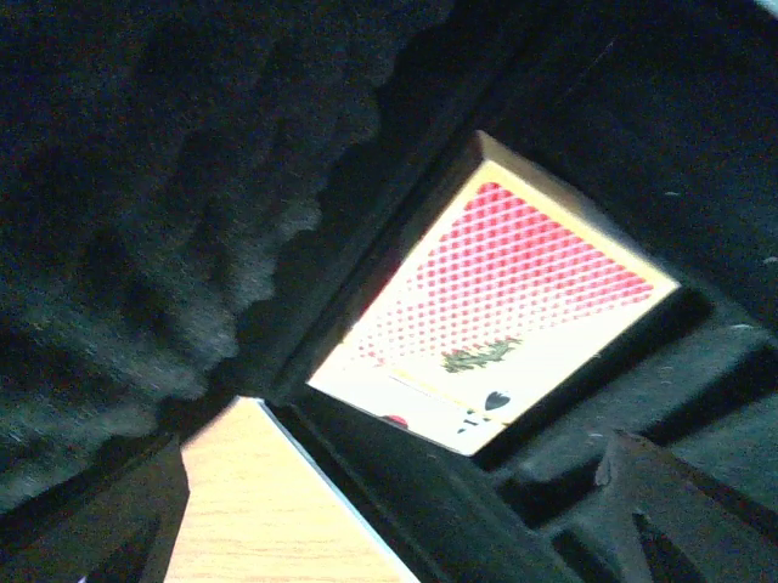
**Question:** how much do i slide the jaws over and up or down so they're lined up on the case at pixel <401, 535>
[a] right by 0.3 centimetres; up by 10.0 centimetres
[b] right by 0.3 centimetres; down by 10.0 centimetres
**Answer:** [b]

**Question:** Along the line the hand is pointing, how far ahead of the fingertips does the case at pixel <401, 535> lie?
[a] 5.8 centimetres
[b] 25.0 centimetres
[c] 2.8 centimetres
[d] 12.1 centimetres
**Answer:** [a]

